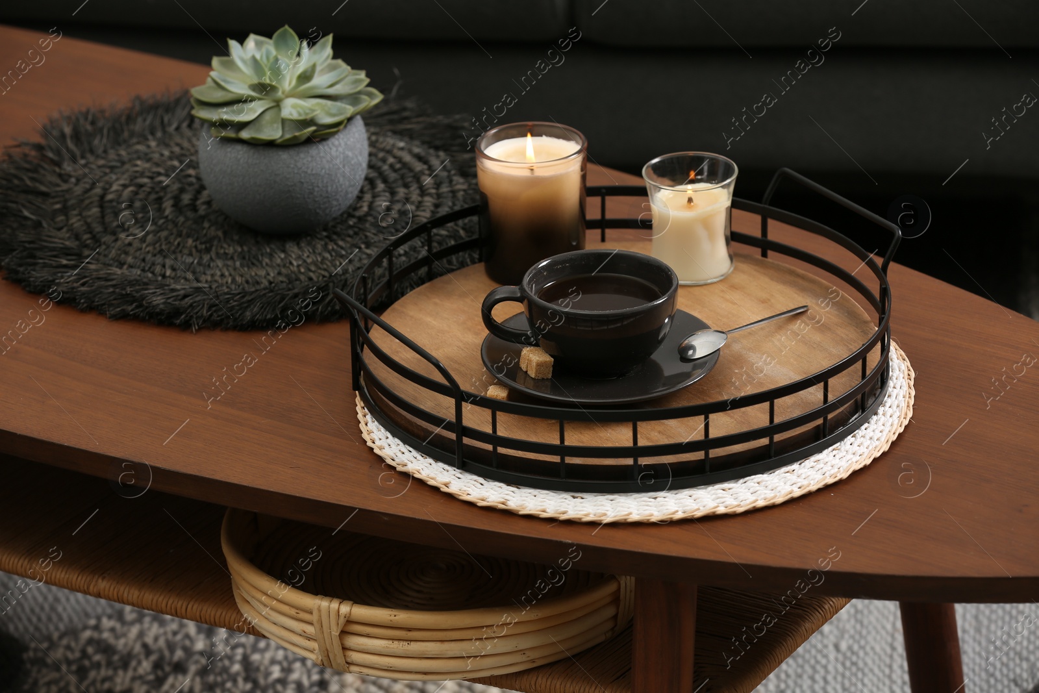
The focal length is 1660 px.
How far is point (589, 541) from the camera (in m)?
1.033
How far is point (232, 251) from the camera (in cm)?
139.0
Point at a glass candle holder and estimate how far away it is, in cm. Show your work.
Pixel: (530, 195)
Edge pixels: (515, 282), (540, 123)
Size in pixels = sqrt((540 - 515)**2 + (282 - 123)**2) = 161 px
Real size ~ 12.4 cm
Depth = focal length * real size / size in pixels = 1660 * 12.4 / 161 = 127.9 cm
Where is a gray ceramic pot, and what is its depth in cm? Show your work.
Pixel: (284, 178)
Edge pixels: (205, 183), (367, 171)
Size in pixels = sqrt((367 - 205)**2 + (183 - 171)**2) = 162 px
Real size ~ 13.4 cm
Depth = focal length * real size / size in pixels = 1660 * 13.4 / 162 = 137.3 cm
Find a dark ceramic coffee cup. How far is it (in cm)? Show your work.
Pixel: (590, 327)
Edge pixels: (484, 316), (673, 310)
Size in pixels = sqrt((673 - 484)**2 + (316 - 310)**2) = 189 px
Real size ~ 12.5 cm
Depth = focal length * real size / size in pixels = 1660 * 12.5 / 189 = 109.8 cm
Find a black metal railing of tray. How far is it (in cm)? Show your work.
Pixel: (645, 459)
Edge pixels: (354, 376), (886, 368)
Size in pixels = sqrt((886 - 354)**2 + (376 - 368)**2) = 532 px
Real size ~ 34.4 cm
Depth = focal length * real size / size in pixels = 1660 * 34.4 / 532 = 107.3 cm
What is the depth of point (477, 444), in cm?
108.7
